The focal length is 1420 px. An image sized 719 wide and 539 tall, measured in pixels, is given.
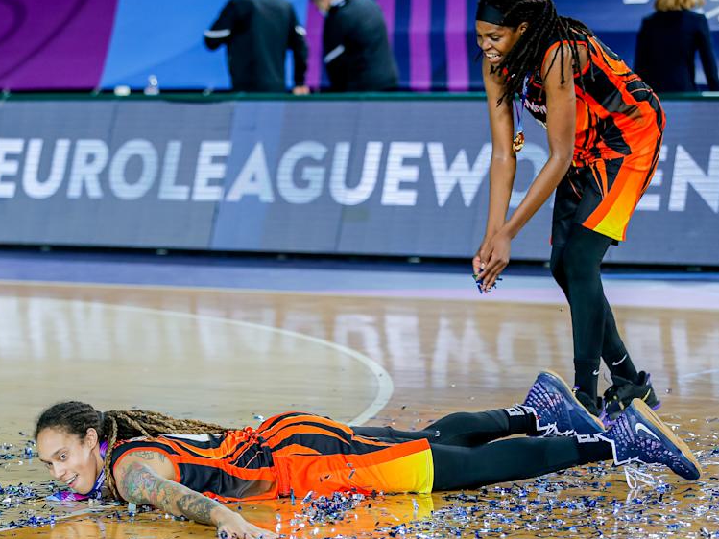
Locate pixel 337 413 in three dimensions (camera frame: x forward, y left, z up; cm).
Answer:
(702, 11, -72)

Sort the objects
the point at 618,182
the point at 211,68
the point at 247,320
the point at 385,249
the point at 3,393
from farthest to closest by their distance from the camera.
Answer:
the point at 211,68 → the point at 385,249 → the point at 247,320 → the point at 3,393 → the point at 618,182

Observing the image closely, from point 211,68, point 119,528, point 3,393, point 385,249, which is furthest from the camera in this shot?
point 211,68

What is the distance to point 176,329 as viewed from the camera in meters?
10.1

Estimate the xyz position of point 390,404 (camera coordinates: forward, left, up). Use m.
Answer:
(7.30, -0.16, -0.69)

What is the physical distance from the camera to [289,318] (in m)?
10.5

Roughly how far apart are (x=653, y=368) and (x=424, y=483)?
332cm

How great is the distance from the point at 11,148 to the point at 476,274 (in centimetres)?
1060

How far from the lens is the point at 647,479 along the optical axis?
221 inches

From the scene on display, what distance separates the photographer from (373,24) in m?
14.5

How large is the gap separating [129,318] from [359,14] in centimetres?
514

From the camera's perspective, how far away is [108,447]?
5.19 meters

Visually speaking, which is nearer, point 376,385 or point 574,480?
point 574,480

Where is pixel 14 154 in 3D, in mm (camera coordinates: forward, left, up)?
(15363, 3740, 1245)

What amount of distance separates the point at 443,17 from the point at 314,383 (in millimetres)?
11720

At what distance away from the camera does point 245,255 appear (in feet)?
48.3

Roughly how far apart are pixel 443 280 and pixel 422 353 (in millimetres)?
3939

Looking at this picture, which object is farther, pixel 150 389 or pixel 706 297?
pixel 706 297

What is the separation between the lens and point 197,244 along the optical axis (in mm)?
14577

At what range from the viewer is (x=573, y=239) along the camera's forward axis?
20.8 feet

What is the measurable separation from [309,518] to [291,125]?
31.2 feet

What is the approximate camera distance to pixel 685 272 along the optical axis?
43.2 ft
